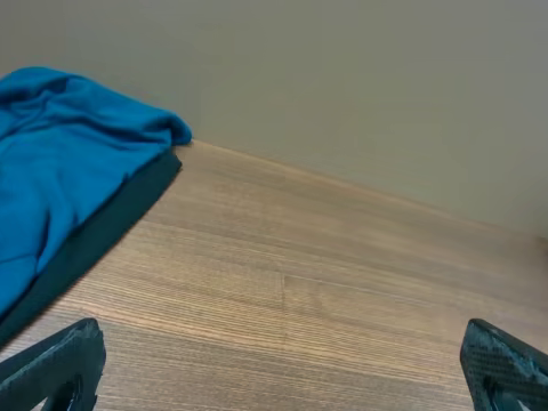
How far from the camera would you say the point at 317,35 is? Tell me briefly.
The point at 317,35 sits about 51.5 cm away.
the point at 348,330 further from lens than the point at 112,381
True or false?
True.
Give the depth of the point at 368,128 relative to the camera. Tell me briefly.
I'd estimate 59.2 cm.
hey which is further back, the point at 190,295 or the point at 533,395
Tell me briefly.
The point at 190,295 is further away.
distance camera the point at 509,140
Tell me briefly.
The camera is 60.4 cm from the point at 509,140.
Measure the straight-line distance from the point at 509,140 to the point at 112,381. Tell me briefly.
Looks like 65.7 cm.
